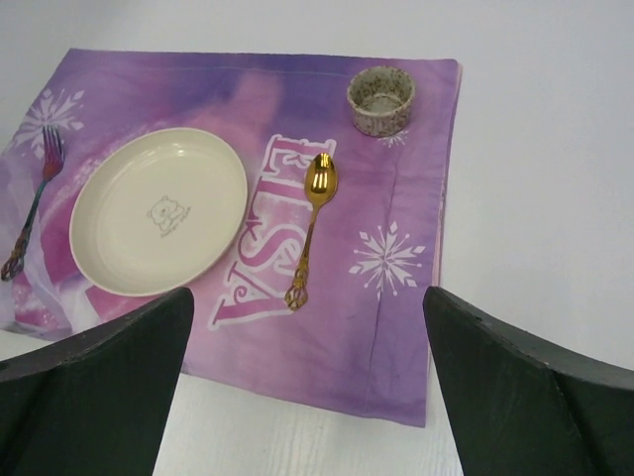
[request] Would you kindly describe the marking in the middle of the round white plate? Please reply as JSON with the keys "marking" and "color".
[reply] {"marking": "line drawing of a small animal", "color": "grey"}
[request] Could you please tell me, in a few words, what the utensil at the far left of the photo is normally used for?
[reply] Picking up and eating food
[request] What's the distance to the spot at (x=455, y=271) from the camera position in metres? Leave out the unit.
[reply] 0.355
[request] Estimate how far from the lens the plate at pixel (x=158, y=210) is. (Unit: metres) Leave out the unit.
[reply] 0.431
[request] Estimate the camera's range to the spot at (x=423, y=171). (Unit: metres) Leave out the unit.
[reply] 0.404
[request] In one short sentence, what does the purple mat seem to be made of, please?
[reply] It seems to be made of fabric.
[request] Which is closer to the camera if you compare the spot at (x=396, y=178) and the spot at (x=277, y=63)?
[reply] spot at (x=396, y=178)
